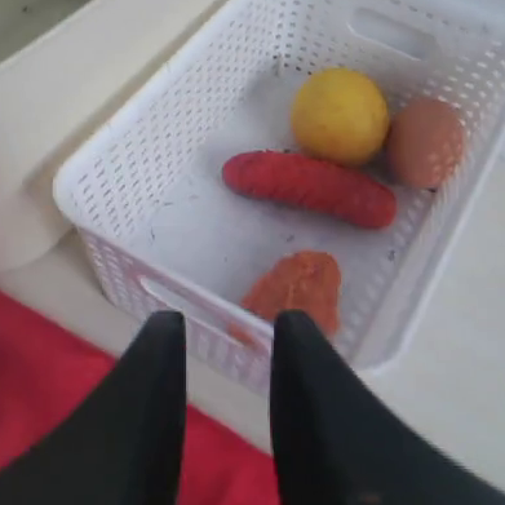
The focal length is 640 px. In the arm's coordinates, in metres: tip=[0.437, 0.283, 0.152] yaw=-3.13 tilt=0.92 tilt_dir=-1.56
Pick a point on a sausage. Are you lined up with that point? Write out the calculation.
Sausage: pixel (310, 189)
Going straight down, the gripper lands at: (213, 481)
Offset right in the picture ≈ 0.049 m
Offset up in the picture ≈ 0.137 m
Picture right, in the arm's axes = (cos(yaw), sin(yaw)) = (cos(-3.13), sin(-3.13)) = (-1.000, -0.012)
Picture up, in the arm's axes = (-sin(yaw), cos(yaw)) = (0.012, -1.000)
Move = offset right * picture right + offset up * picture up = 0.049 * (-1.000, -0.012) + 0.137 * (0.012, -1.000) = (-0.047, -0.138) m
Goal = tip + move = (0.437, 0.283) + (-0.047, -0.138) = (0.390, 0.145) m
Length of the move = sqrt((-0.047)^2 + (-0.138)^2) = 0.146 m
Lined up (within 0.02 m)? 0.146 >= 0.02, so no
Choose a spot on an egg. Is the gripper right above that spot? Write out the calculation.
Egg: pixel (425, 142)
Going straight down, the gripper lands at: (213, 481)
Offset right in the picture ≈ 0.110 m
Offset up in the picture ≈ 0.163 m
Picture right, in the arm's axes = (cos(yaw), sin(yaw)) = (cos(-3.13), sin(-3.13)) = (-1.000, -0.012)
Picture up, in the arm's axes = (-sin(yaw), cos(yaw)) = (0.012, -1.000)
Move = offset right * picture right + offset up * picture up = 0.110 * (-1.000, -0.012) + 0.163 * (0.012, -1.000) = (-0.108, -0.164) m
Goal = tip + move = (0.437, 0.283) + (-0.108, -0.164) = (0.329, 0.119) m
Length of the move = sqrt((-0.108)^2 + (-0.164)^2) = 0.196 m
Lined up (within 0.02 m)? 0.196 >= 0.02, so no
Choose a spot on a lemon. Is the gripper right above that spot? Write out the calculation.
Lemon: pixel (337, 115)
Going straight down, the gripper lands at: (213, 481)
Offset right in the picture ≈ 0.062 m
Offset up in the picture ≈ 0.172 m
Picture right, in the arm's axes = (cos(yaw), sin(yaw)) = (cos(-3.13), sin(-3.13)) = (-1.000, -0.012)
Picture up, in the arm's axes = (-sin(yaw), cos(yaw)) = (0.012, -1.000)
Move = offset right * picture right + offset up * picture up = 0.062 * (-1.000, -0.012) + 0.172 * (0.012, -1.000) = (-0.060, -0.173) m
Goal = tip + move = (0.437, 0.283) + (-0.060, -0.173) = (0.377, 0.110) m
Length of the move = sqrt((-0.060)^2 + (-0.173)^2) = 0.183 m
Lined up (within 0.02 m)? 0.183 >= 0.02, so no
